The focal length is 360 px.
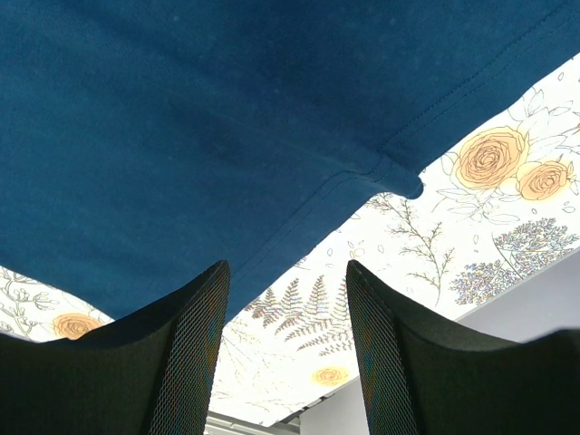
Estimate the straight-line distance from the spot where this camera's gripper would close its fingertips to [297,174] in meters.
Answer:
0.062

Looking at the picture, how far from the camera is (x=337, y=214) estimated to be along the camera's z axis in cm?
21.1

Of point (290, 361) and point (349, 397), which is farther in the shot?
point (349, 397)

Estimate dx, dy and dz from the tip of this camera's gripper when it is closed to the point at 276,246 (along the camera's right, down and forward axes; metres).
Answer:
(-0.007, -0.004, 0.075)

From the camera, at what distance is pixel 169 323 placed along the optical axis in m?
0.081

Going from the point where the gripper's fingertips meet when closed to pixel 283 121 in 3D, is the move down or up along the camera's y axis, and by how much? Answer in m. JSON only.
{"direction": "up", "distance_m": 0.067}

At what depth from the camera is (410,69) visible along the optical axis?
0.527ft

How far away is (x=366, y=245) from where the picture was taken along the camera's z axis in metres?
0.230

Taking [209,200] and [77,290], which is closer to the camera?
[209,200]

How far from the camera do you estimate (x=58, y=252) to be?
0.711 ft

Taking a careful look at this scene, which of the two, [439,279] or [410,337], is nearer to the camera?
[410,337]

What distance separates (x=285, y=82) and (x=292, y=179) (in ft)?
0.171

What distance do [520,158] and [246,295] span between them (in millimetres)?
190

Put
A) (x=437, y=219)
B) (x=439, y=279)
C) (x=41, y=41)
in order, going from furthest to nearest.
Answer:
(x=439, y=279)
(x=437, y=219)
(x=41, y=41)

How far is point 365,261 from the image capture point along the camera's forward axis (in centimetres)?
24.0

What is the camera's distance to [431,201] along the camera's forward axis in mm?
211

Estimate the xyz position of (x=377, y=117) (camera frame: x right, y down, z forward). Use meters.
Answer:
(0.043, -0.051, 0.174)

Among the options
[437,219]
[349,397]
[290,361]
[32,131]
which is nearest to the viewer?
[32,131]

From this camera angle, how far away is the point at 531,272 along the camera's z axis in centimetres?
25.5

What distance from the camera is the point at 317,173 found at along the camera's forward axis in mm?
192

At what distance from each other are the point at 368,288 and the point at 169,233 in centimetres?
14.3

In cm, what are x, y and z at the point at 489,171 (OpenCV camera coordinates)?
(11.3, -2.8, 20.0)

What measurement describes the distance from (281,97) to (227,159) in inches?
1.67

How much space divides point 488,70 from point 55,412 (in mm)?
191

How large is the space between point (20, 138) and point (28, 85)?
0.097 ft

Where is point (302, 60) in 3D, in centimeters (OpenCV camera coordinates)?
(0.5, -7.1, 15.6)

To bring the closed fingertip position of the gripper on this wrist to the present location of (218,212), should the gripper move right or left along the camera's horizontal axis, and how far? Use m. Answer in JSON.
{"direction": "left", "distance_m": 0.040}
